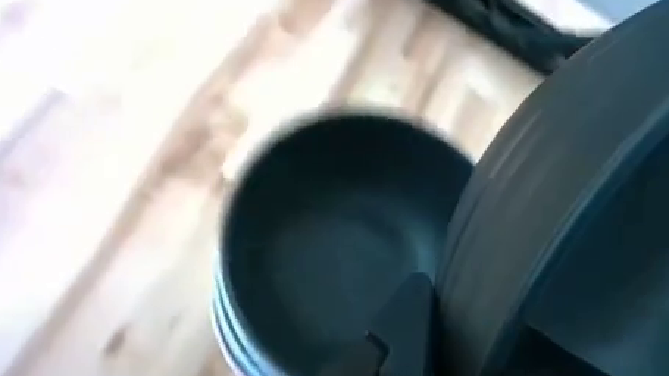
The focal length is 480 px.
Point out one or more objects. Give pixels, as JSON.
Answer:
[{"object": "black bowl", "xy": [668, 194]}]

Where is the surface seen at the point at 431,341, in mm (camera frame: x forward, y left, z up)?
(74, -16, -25)

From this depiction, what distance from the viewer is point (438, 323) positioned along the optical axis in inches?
3.34

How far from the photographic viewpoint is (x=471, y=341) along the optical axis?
72 mm

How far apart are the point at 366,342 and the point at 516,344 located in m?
0.022

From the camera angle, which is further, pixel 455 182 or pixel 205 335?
pixel 205 335

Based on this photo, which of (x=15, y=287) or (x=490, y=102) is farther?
(x=490, y=102)

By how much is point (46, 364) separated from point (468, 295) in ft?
1.162

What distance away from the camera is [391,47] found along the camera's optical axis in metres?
0.534

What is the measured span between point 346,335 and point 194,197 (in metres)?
0.214

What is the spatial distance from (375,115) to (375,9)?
34.2cm

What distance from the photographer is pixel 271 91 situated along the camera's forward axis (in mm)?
470

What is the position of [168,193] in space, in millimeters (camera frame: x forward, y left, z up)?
(406, 134, -5)

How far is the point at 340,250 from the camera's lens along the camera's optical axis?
0.858 ft

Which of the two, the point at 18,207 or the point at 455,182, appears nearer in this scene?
the point at 455,182

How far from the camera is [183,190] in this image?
1.345ft

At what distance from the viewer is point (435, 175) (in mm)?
267

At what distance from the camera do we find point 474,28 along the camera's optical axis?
0.582 meters
